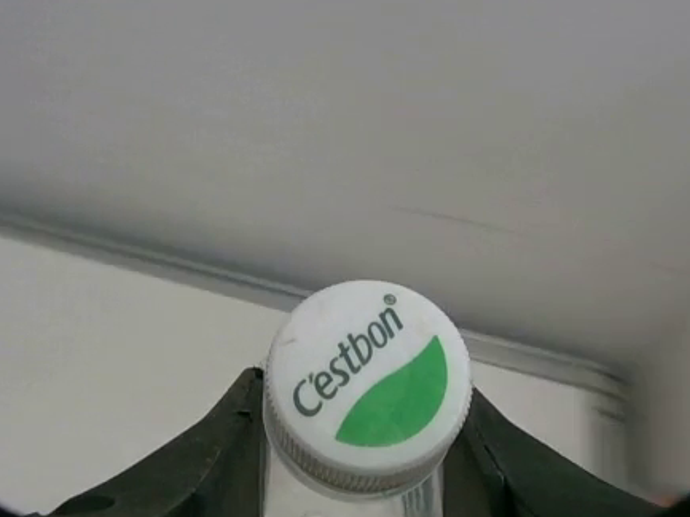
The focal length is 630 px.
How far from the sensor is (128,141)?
73.3cm

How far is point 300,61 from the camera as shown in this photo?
61.2cm

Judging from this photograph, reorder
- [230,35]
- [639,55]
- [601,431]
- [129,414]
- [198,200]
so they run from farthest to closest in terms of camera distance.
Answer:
[198,200], [601,431], [129,414], [230,35], [639,55]

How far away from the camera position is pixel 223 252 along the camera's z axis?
822 millimetres

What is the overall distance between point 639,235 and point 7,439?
2.234 feet

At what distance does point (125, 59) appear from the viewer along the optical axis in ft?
2.160

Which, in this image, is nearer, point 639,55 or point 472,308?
point 639,55

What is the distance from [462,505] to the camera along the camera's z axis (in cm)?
10.1

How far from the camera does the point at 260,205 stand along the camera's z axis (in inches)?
29.91

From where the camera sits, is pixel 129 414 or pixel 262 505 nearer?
pixel 262 505

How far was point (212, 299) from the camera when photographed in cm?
76.5

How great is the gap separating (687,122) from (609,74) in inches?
3.38

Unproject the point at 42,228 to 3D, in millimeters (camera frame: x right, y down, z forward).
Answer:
(-385, -37, 811)

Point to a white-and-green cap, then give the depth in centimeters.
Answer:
[370,382], 10.1 centimeters

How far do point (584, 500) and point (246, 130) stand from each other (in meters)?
0.651

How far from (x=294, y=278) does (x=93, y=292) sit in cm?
24.3

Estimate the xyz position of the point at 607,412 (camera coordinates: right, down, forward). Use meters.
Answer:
(0.312, 0.182, 0.721)

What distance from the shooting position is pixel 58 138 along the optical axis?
75.5 cm
